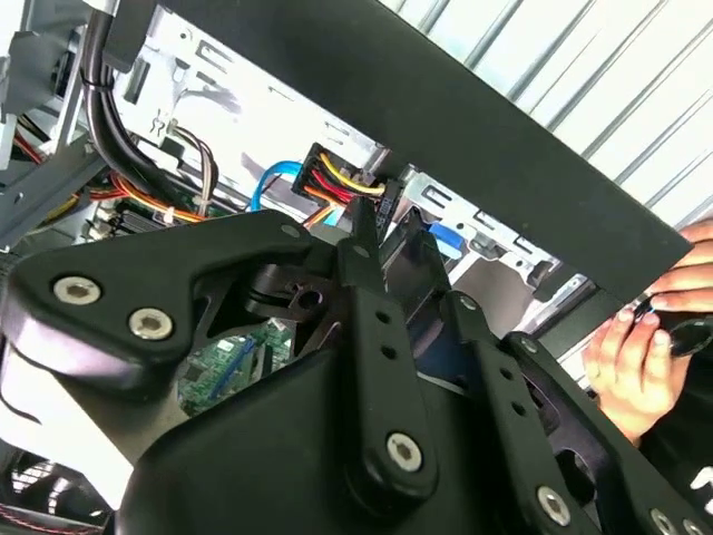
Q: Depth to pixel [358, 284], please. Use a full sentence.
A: From the viewpoint of this photo, pixel [358, 284] is 10.1 centimeters away.
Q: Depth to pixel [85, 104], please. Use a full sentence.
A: From the viewpoint of this photo, pixel [85, 104] is 17.9 centimeters away.
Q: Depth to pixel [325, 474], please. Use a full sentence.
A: From the viewpoint of this photo, pixel [325, 474] is 6.3 centimeters away.
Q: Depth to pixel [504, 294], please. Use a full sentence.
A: From the viewpoint of this photo, pixel [504, 294] is 25.0 centimeters away.
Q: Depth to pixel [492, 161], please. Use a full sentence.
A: From the viewpoint of this photo, pixel [492, 161] is 15.7 centimeters away.
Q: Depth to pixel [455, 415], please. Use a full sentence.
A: From the viewpoint of this photo, pixel [455, 415] is 8.7 centimeters away.
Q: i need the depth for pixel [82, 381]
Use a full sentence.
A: Pixel [82, 381] lies at roughly 6.6 centimeters from the camera.
